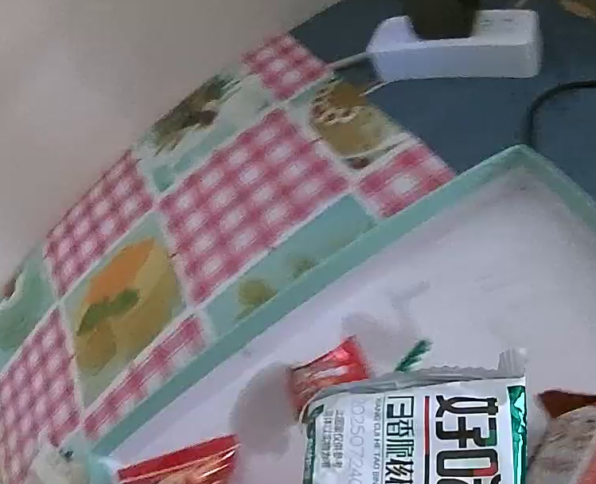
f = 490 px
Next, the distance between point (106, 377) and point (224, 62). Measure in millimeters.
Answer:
About 309 millimeters.
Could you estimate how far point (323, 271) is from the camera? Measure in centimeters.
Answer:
About 23.7 centimeters.
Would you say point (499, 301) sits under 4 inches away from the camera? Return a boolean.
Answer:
False
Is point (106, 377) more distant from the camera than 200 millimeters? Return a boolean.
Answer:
True
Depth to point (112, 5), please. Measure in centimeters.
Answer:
About 39.2 centimeters.
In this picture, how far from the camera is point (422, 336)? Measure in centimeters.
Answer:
About 22.0 centimeters.
